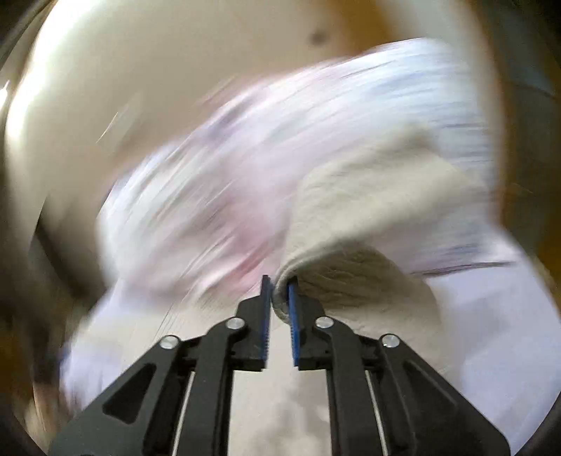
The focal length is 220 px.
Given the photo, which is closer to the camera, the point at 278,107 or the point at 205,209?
the point at 278,107

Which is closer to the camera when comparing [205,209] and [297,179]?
[297,179]

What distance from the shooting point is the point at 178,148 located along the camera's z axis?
36.5 cm

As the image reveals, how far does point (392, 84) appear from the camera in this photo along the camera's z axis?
8.07 inches

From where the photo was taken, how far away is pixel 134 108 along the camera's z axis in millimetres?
428

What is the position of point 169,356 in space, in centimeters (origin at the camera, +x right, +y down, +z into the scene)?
(-3.7, 4.2, 5.6)

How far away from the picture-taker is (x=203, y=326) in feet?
1.094

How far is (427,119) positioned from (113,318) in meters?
0.766

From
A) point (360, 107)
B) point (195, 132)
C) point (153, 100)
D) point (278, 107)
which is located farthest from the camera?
point (153, 100)

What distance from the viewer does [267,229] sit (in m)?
0.345

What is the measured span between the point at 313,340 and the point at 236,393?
0.746 feet

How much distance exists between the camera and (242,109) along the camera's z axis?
33.8 cm

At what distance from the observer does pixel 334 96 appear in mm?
244

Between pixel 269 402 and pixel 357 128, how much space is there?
0.349 m

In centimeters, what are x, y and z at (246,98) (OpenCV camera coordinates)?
(-6.1, -23.8, 32.8)

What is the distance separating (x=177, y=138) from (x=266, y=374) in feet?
1.437

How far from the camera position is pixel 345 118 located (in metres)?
0.241

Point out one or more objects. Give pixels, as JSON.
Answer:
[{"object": "sweater", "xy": [368, 210]}]
